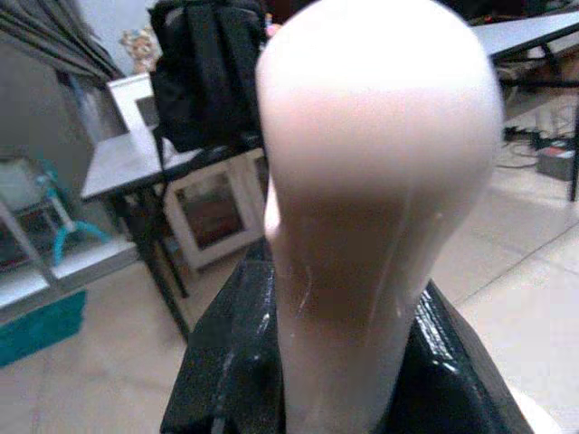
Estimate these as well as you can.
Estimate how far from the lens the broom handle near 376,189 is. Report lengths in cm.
~5.4 cm

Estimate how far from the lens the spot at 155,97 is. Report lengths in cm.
~77.4 cm

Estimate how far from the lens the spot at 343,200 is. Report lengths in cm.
~5.5 cm

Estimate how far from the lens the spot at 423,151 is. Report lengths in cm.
~5.2 cm

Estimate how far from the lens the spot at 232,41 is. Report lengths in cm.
~64.5 cm

